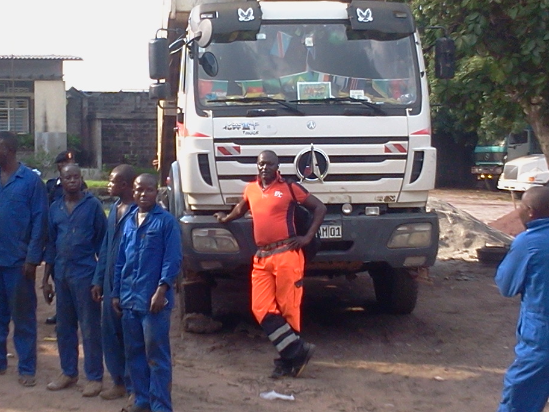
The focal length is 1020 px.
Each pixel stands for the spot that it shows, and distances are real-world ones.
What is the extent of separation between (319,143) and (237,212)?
84cm

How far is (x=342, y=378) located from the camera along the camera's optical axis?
7416 millimetres

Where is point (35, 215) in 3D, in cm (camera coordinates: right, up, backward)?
(-157, -6, -666)

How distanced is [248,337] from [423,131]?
2.25 metres

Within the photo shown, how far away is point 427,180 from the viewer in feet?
26.2

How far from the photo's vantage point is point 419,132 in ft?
25.9

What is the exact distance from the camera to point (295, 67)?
7.91 metres

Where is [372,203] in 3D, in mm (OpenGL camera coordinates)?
(759, 23, -7981)

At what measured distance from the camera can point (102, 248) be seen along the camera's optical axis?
20.5 ft

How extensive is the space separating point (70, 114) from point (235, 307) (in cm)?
1693

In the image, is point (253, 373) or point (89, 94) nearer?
point (253, 373)

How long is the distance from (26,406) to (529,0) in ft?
21.3

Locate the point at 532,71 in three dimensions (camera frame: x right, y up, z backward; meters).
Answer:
(2.72, 1.43, -10.96)

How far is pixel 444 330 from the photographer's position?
8921 mm

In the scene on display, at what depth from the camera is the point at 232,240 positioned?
7.69 m

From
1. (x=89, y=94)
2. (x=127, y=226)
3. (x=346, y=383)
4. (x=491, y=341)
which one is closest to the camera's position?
(x=127, y=226)

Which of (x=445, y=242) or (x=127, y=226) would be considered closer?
(x=127, y=226)

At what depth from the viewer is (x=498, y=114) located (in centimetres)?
1257

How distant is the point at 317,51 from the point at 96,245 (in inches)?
102

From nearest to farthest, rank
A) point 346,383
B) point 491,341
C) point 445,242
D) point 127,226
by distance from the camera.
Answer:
point 127,226
point 346,383
point 491,341
point 445,242

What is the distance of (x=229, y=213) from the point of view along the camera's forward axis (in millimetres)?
7784

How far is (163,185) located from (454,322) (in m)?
3.37

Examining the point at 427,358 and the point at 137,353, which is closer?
the point at 137,353
